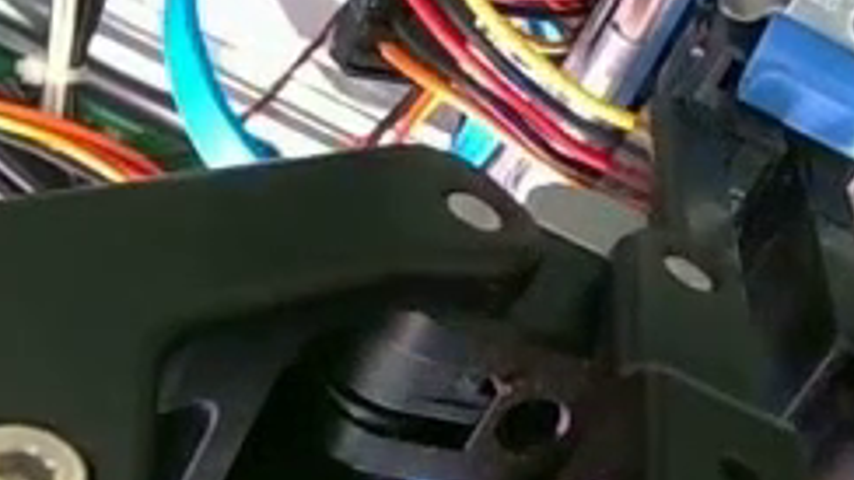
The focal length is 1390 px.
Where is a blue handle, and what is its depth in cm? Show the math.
Position in the image: (806, 89)
Edge pixels: (798, 130), (842, 42)
Span in the image = √((842 - 798)² + (130 - 42)²) = 98 px
Real span ≈ 1.1 cm
Depth = focal length · real span / span in the image = 1390 · 1.1 / 98 = 15.6 cm
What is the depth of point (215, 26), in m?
0.321
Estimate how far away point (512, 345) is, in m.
0.109
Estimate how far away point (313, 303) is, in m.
0.096
